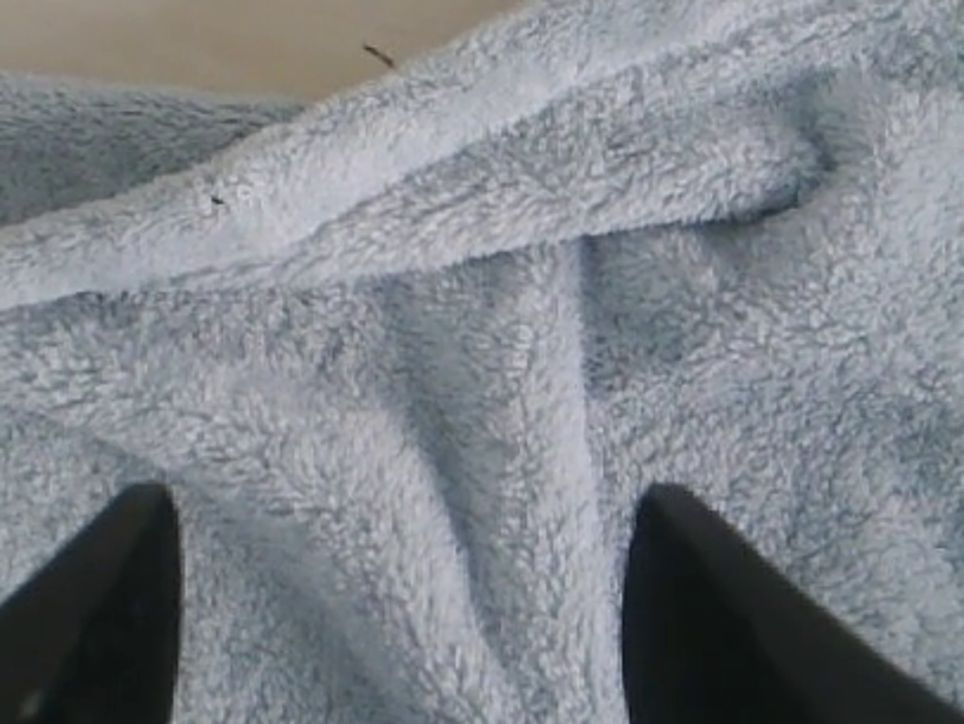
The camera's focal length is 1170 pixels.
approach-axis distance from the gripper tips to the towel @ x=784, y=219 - 11 centimeters.
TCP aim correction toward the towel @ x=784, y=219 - 7 centimeters right / 0 centimeters up.
